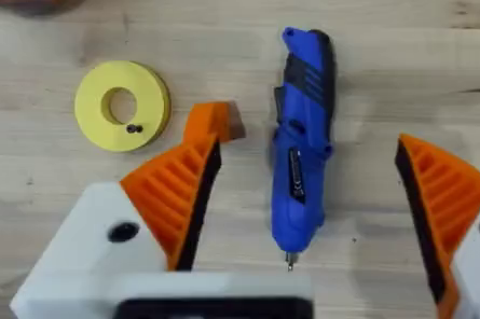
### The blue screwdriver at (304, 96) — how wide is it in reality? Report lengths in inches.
2.1

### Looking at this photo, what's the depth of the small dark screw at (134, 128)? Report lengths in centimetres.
36.8

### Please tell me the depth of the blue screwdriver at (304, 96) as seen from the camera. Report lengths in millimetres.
348

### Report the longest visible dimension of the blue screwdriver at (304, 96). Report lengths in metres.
0.198

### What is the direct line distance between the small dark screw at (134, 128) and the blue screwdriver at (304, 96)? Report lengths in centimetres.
16.2

